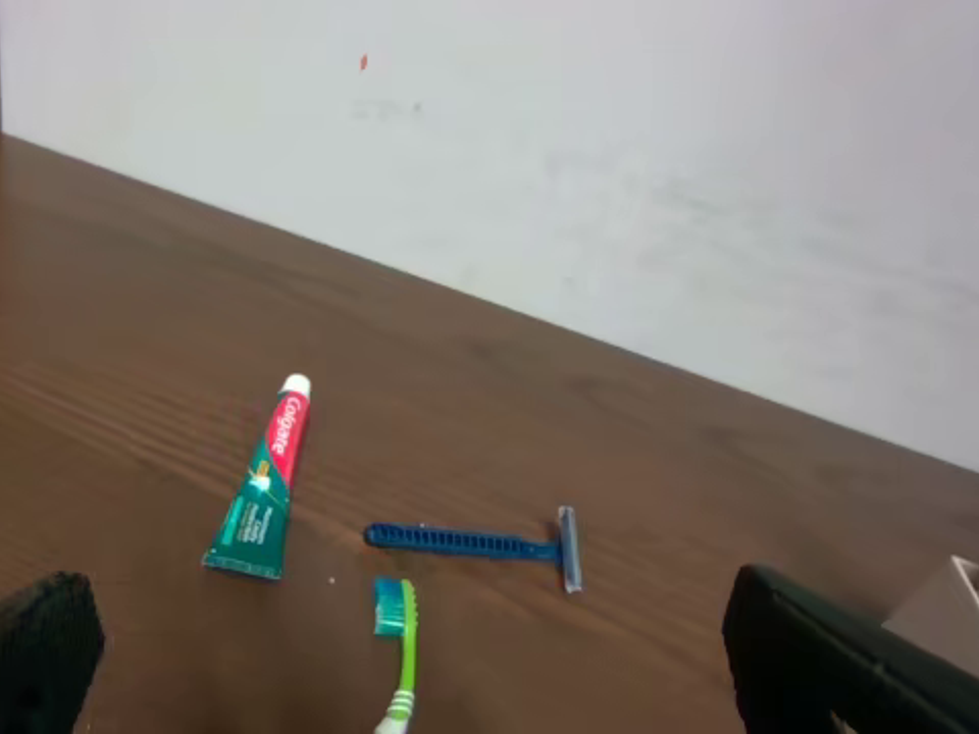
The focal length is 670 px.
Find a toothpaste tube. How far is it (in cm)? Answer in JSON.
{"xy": [243, 551], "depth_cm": 29.6}
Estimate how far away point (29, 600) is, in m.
0.080
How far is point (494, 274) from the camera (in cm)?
61.1
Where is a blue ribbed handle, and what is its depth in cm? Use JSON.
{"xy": [421, 539], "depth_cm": 33.6}
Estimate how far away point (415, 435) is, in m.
0.420
